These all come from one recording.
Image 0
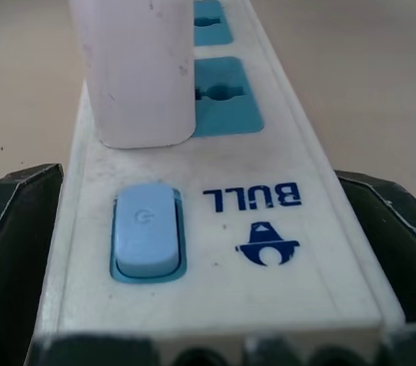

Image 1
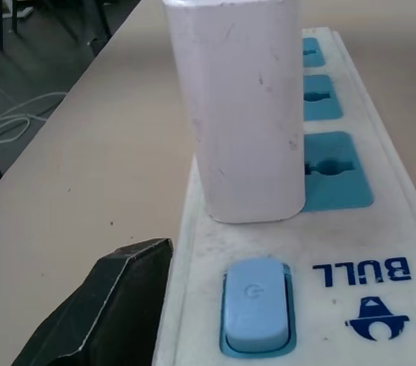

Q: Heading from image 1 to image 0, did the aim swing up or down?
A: down
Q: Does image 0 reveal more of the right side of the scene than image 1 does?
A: yes
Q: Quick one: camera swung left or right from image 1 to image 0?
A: right
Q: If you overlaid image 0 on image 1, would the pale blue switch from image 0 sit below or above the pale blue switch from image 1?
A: above
